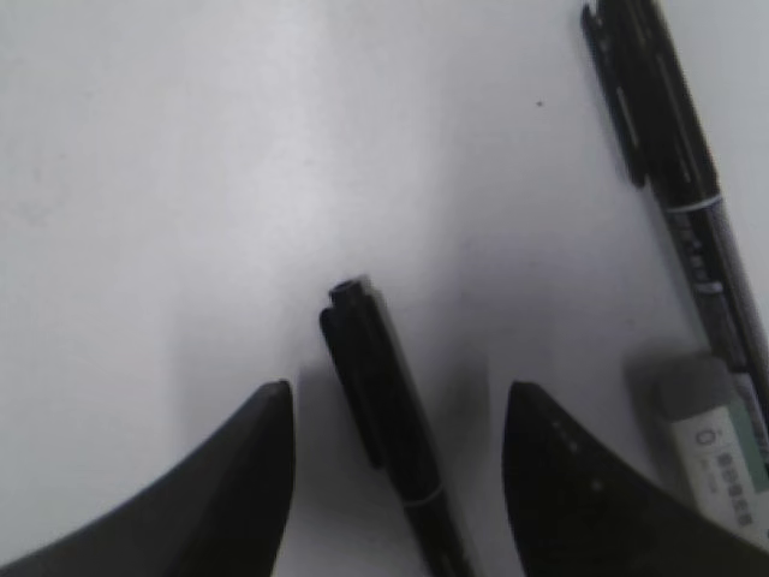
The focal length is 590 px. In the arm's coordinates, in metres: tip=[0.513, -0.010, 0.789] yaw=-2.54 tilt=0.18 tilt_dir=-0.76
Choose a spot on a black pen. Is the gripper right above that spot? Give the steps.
Black pen: at (381, 409)
Where the gripper would land: (396, 407)
Offset right in the picture ≈ -0.003 m
Offset up in the picture ≈ -0.001 m
Picture right, in the arm's axes = (cos(yaw), sin(yaw)) = (cos(-2.54), sin(-2.54)) = (-0.824, -0.566)
Picture up, in the arm's axes = (-sin(yaw), cos(yaw)) = (0.566, -0.824)
Move = offset right · picture right + offset up · picture up = -0.003 · (-0.824, -0.566) + (-0.001) · (0.566, -0.824) = (0.002, 0.003) m
Goal = tip + move = (0.513, -0.010) + (0.002, 0.003) = (0.515, -0.007) m
Distance to move = √(0.002² + 0.003²) = 0.004 m
Lined up (within 0.02 m)? 0.004 < 0.02, so yes
